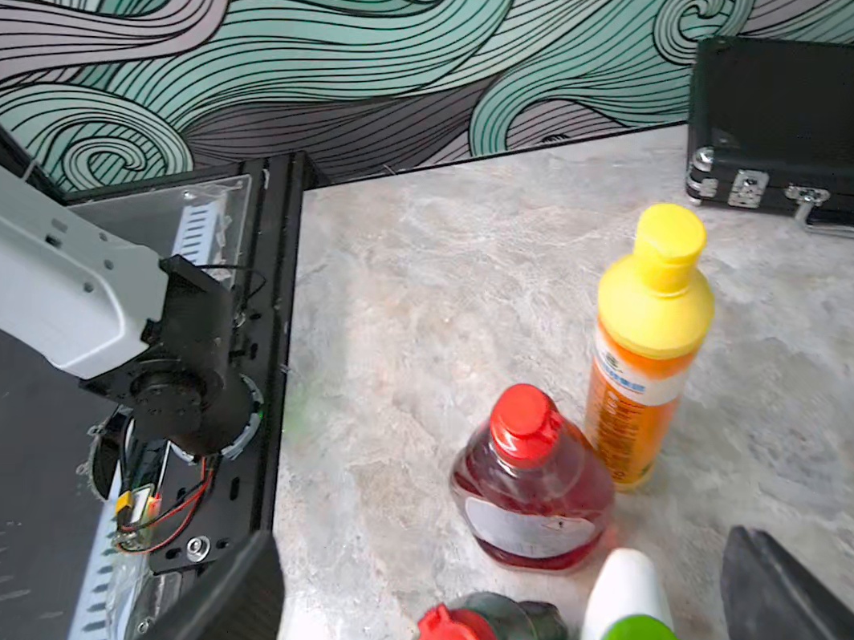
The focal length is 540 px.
[INFO] sensor-to-yellow-capped bottle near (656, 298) distance (cm): 23.6
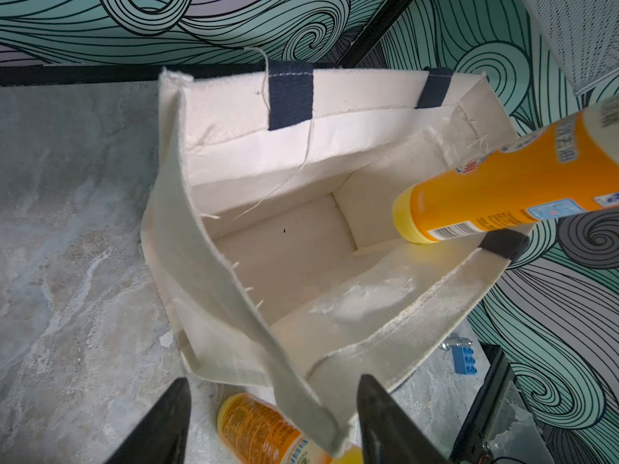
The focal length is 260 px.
[INFO] sensor-to-bottle near (576, 168) distance (cm): 13.3
